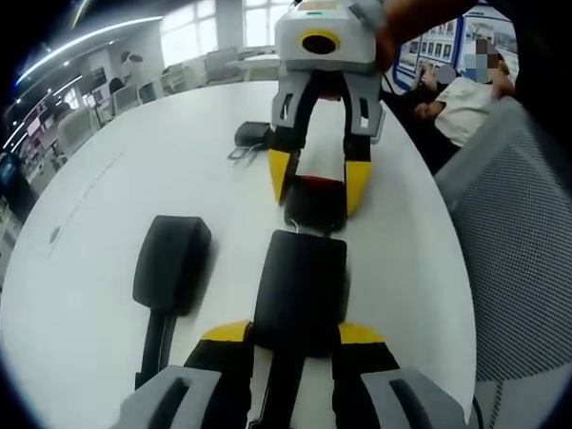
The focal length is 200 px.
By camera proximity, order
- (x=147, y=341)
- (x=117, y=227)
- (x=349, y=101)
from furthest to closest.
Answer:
(x=117, y=227)
(x=349, y=101)
(x=147, y=341)

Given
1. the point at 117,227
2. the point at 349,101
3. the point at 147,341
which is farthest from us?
the point at 117,227

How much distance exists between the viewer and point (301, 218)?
167mm

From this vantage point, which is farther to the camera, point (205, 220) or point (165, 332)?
point (205, 220)

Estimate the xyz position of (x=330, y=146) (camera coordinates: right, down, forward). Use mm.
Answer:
(62, -96, 269)

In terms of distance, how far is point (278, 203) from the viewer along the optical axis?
0.631 ft

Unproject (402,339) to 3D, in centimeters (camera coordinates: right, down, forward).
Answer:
(8.5, 8.9, 10.9)

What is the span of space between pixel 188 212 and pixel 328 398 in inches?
8.03

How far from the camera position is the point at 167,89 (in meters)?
3.312

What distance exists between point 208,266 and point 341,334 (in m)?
0.113

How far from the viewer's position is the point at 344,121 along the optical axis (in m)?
0.338

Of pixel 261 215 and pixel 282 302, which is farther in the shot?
pixel 261 215

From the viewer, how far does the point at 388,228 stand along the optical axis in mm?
175

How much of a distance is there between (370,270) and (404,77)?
382.7cm

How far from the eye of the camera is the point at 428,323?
11.3 cm

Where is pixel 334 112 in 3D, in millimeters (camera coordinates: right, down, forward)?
(97, -209, 367)

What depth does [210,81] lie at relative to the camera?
2.622 m

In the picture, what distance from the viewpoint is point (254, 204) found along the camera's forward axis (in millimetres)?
197

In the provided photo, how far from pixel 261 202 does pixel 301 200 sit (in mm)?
47

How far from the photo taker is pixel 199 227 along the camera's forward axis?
14.3 cm

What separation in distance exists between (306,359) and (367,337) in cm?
4.9

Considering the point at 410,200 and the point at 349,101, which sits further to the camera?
the point at 410,200

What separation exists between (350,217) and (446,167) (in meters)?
0.187
